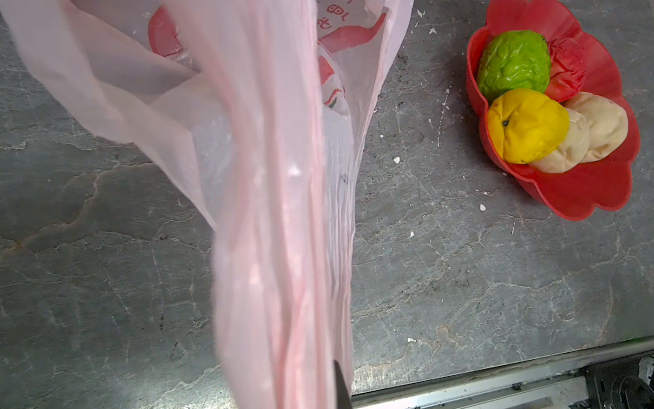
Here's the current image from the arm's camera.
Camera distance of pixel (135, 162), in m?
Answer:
About 0.24 m.
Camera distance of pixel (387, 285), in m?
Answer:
About 0.29 m.
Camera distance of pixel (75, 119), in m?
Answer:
About 0.23 m.
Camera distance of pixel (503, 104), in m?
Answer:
About 0.31 m.
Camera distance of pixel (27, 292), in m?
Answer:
About 0.20 m.
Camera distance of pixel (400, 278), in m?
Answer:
About 0.30 m.
